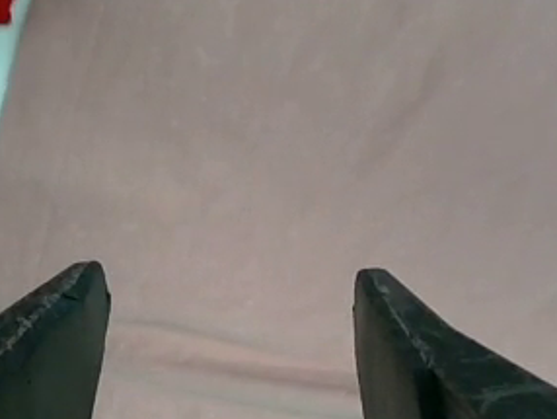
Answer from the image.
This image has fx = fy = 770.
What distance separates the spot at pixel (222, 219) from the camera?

29.1 cm.

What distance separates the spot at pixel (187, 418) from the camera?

30.2 cm.

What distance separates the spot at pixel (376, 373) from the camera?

12.4 cm.

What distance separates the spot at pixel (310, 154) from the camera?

29.7 cm.

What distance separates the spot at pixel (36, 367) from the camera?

10.8 cm.

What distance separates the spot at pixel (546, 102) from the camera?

32.1 cm.

